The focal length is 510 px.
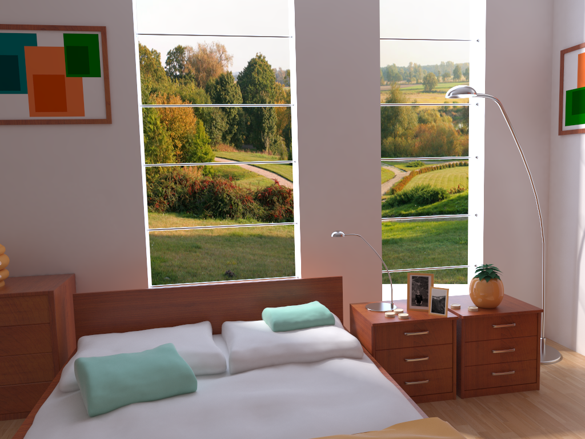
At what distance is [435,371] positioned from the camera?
2501mm

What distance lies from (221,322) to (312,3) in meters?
1.87

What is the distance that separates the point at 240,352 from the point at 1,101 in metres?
1.84

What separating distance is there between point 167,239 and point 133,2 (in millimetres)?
2555

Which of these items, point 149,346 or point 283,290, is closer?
point 149,346

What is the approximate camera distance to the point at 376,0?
9.77 feet

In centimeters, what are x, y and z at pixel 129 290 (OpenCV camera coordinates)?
(-85, 37, 264)

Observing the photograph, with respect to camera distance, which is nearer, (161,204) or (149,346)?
(149,346)

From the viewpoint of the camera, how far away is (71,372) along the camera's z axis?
2.05 m

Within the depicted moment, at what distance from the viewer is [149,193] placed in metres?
4.81

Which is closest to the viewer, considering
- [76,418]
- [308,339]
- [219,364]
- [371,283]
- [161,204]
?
[76,418]

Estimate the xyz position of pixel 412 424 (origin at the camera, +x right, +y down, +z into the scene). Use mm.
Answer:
(385, 661, 1630)

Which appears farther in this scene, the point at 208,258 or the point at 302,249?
the point at 208,258

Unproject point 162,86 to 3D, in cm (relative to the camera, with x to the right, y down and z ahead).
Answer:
(-122, -125, 476)

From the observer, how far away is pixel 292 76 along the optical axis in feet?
9.97

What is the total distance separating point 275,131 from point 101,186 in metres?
2.48

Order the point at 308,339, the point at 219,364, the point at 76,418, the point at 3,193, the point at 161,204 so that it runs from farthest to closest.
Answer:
the point at 161,204 > the point at 3,193 > the point at 308,339 > the point at 219,364 > the point at 76,418

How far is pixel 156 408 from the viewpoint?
1835 millimetres

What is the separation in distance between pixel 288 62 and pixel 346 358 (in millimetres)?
3473

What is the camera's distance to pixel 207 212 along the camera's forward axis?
498cm

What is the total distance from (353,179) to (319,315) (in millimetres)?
949

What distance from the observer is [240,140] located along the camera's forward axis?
4.98 m

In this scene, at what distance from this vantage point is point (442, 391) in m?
2.52
